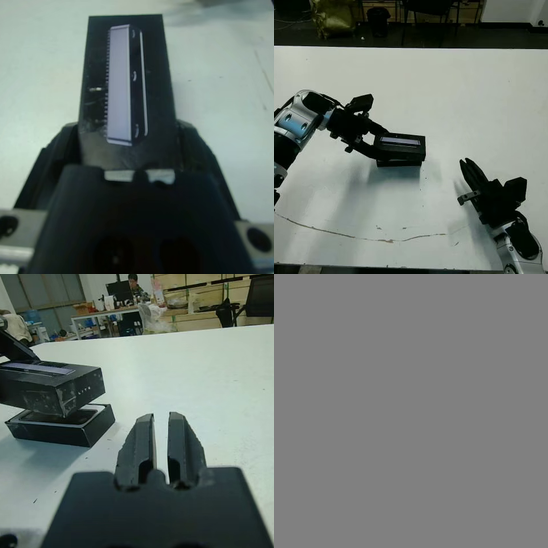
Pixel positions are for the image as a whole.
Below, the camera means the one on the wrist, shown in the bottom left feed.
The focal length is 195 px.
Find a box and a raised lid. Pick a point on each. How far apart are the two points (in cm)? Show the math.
Box: pixel (77, 433), depth: about 18.3 cm
Raised lid: pixel (50, 387), depth: about 15.6 cm
Gap across the image: about 3.9 cm
Depth gap = 18.3 - 15.6 = 2.7 cm
Straight-line distance = sqrt(gap across the image^2 + depth gap^2) = sqrt(3.9^2 + 2.7^2) = 4.7 cm
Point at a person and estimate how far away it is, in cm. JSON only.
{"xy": [135, 284], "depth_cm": 347.3}
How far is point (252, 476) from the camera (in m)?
0.136
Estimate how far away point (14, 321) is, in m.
1.805
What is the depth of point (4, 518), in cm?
13.3
